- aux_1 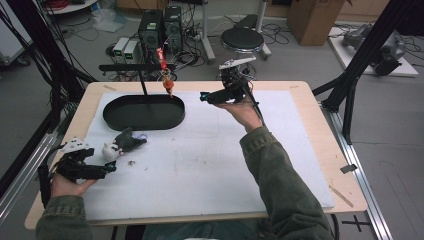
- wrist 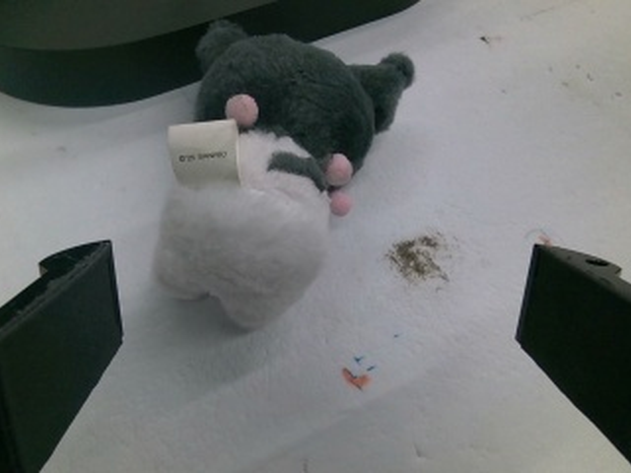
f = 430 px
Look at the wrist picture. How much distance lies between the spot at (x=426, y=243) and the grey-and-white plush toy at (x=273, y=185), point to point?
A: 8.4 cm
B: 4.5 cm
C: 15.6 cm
A
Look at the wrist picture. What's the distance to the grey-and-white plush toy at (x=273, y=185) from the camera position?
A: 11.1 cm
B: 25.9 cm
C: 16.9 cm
A
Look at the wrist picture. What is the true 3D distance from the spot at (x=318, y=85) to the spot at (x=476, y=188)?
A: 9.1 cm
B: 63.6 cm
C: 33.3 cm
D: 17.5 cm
A
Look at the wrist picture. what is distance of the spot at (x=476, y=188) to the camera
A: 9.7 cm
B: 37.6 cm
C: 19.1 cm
C
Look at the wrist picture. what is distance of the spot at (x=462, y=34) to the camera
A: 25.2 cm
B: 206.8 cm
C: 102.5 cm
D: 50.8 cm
A
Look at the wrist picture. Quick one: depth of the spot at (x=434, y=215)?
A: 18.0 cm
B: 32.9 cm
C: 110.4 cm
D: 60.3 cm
A
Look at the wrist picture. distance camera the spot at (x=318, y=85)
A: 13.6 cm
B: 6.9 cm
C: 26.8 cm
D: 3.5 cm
A
